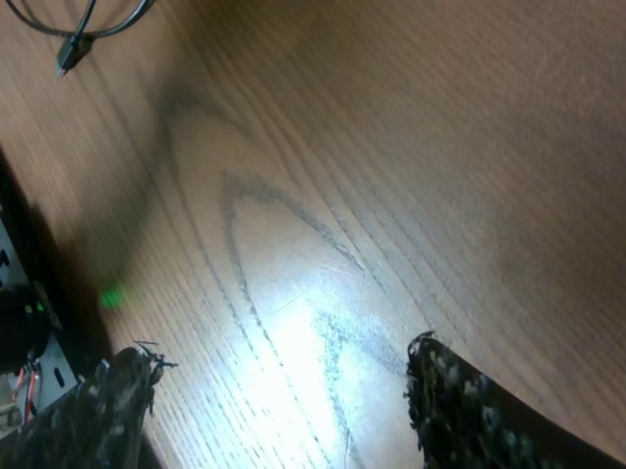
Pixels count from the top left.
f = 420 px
fingertips to the small plug:
14 inches
